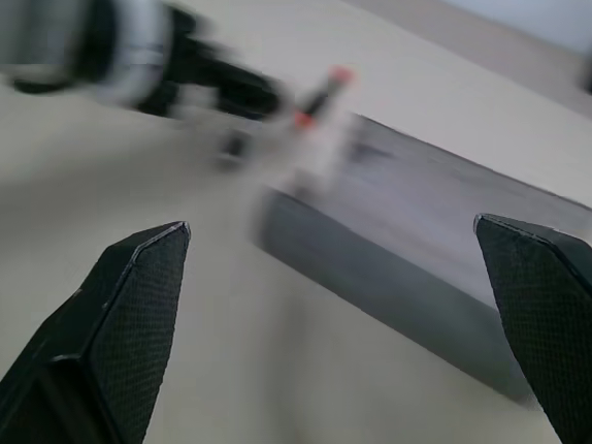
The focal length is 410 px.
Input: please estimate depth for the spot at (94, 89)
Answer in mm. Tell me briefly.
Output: The estimated depth of the spot at (94, 89) from the camera is 190 mm.
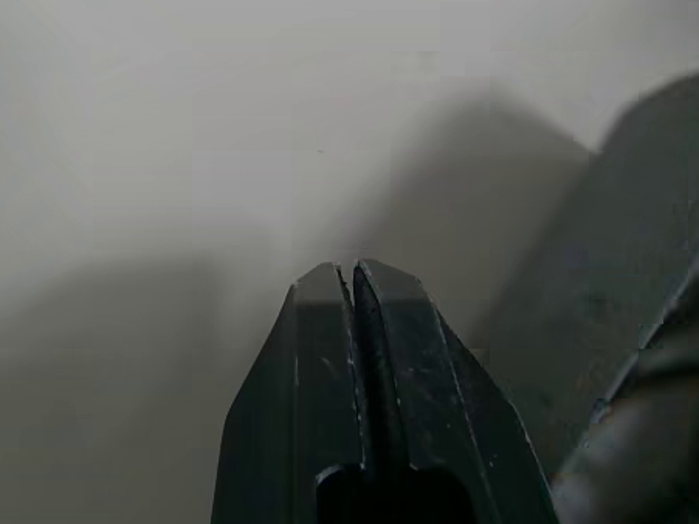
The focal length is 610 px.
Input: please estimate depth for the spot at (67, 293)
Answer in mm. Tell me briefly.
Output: The estimated depth of the spot at (67, 293) from the camera is 113 mm.
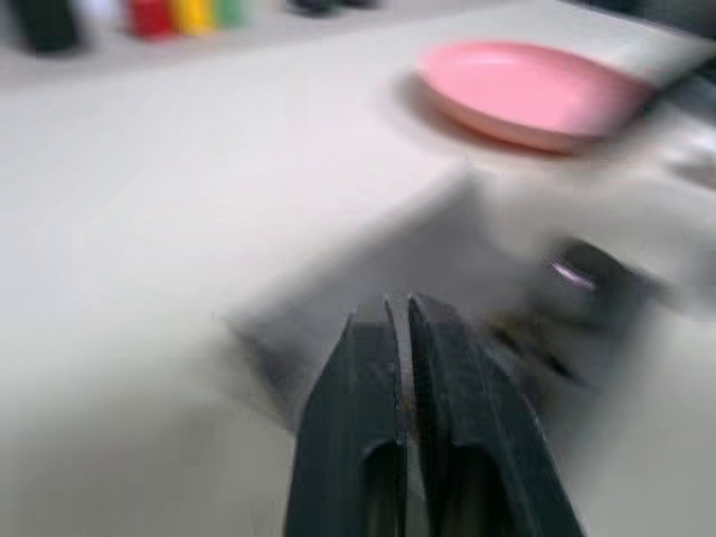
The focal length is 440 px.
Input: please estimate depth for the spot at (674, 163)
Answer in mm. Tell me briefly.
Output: The estimated depth of the spot at (674, 163) from the camera is 331 mm.
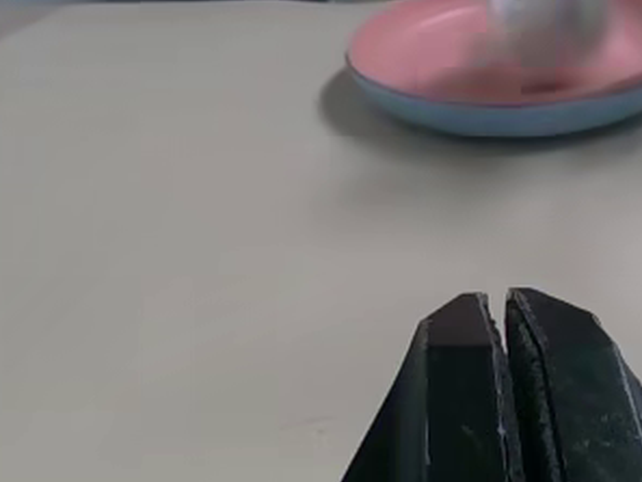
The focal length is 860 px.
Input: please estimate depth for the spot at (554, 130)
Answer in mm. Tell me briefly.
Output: The estimated depth of the spot at (554, 130) from the camera is 381 mm.
